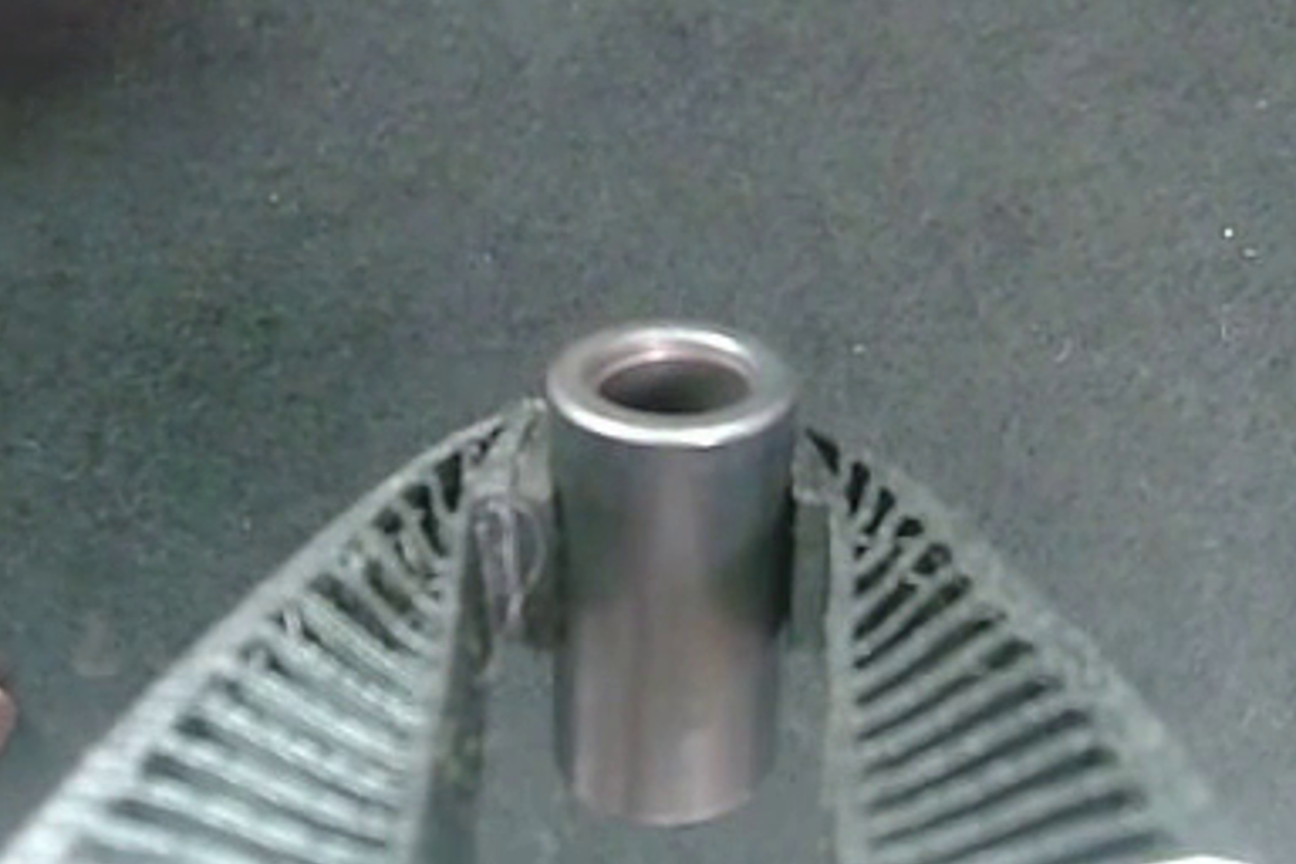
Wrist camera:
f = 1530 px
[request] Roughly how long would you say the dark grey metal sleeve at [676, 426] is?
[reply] About 42 millimetres.
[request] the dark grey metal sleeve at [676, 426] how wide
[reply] About 19 millimetres.
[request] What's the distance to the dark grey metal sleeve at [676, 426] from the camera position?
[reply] About 118 millimetres.
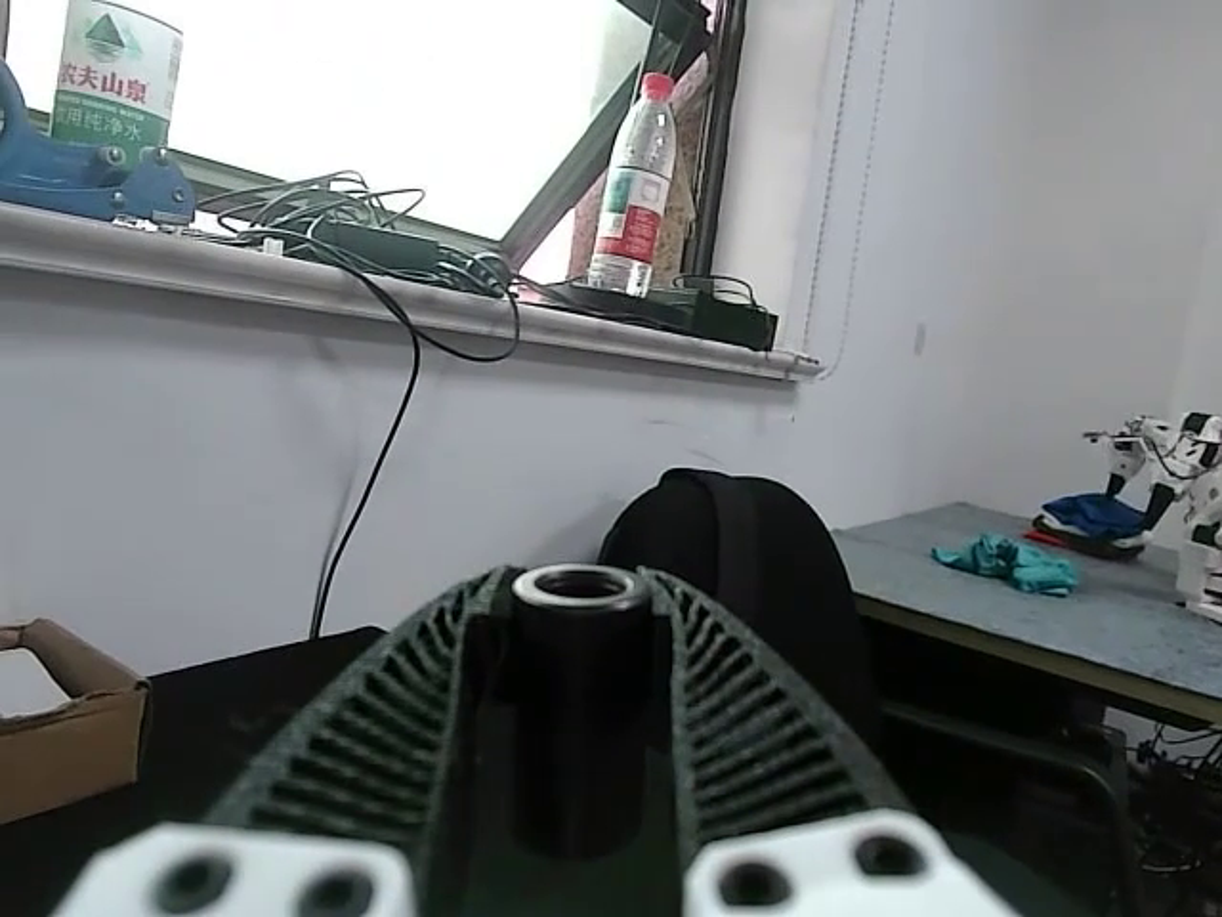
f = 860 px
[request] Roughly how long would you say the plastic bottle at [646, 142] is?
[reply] About 202 millimetres.
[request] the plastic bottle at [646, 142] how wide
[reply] About 58 millimetres.
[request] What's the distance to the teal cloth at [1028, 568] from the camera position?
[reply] About 1279 millimetres.
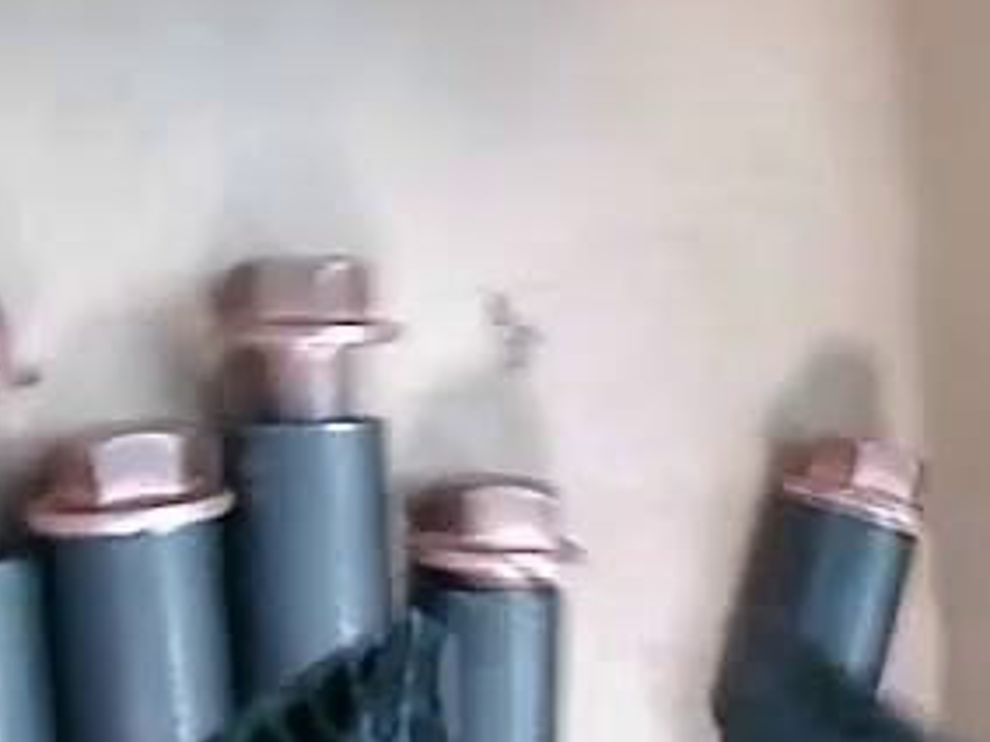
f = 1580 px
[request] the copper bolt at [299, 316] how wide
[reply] About 21 millimetres.
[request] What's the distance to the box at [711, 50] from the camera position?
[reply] About 232 millimetres.
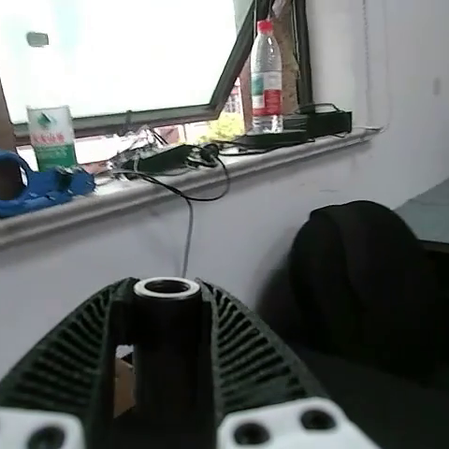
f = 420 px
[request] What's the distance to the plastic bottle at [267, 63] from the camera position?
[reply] About 823 millimetres.
